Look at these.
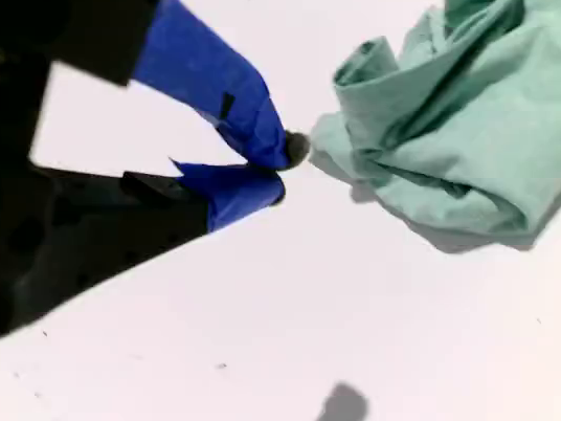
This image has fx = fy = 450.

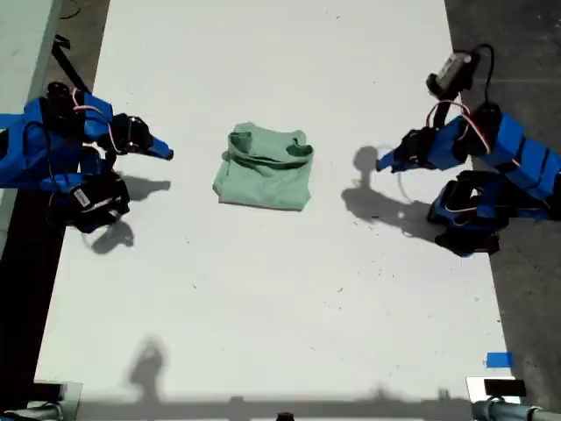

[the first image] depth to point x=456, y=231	18.7cm.
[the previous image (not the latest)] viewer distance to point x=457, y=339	16.3cm.
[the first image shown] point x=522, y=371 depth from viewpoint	14.5cm.
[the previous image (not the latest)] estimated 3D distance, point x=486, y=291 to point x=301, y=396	8.9cm.
